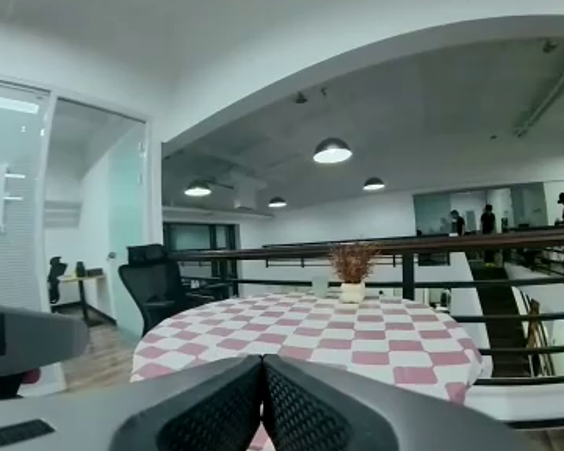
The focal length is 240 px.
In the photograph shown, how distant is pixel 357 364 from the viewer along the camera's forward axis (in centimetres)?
45.7

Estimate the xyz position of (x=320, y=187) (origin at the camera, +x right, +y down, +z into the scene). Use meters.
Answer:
(1.004, -1.000, 6.100)

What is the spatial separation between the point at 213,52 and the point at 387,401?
2.627 metres

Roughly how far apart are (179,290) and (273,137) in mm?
3730

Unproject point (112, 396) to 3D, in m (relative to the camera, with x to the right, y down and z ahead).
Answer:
(-0.057, 0.058, 0.057)

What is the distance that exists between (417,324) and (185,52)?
10.140 feet

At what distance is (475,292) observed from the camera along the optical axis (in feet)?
10.777

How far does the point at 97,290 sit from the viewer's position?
3011mm

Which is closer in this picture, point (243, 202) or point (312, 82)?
point (312, 82)

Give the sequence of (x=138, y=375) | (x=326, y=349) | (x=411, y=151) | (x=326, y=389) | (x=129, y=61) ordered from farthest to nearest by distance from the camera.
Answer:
1. (x=411, y=151)
2. (x=129, y=61)
3. (x=326, y=349)
4. (x=138, y=375)
5. (x=326, y=389)

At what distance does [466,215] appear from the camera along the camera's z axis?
495.3 cm

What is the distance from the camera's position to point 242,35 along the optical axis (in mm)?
1741

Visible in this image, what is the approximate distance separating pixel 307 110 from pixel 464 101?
275.5 cm

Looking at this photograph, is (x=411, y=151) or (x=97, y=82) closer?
(x=97, y=82)

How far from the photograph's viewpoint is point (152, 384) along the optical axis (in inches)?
2.71

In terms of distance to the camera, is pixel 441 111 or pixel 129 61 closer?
pixel 129 61

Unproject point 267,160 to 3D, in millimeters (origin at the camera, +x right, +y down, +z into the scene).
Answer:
(-344, -1555, 5524)

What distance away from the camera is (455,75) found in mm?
2800

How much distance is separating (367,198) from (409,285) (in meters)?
5.060

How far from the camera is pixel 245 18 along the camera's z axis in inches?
68.46

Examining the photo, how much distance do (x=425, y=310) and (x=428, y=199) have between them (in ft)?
18.729

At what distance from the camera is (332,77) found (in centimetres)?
149.7

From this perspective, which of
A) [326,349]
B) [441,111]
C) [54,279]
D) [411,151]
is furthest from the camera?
[411,151]
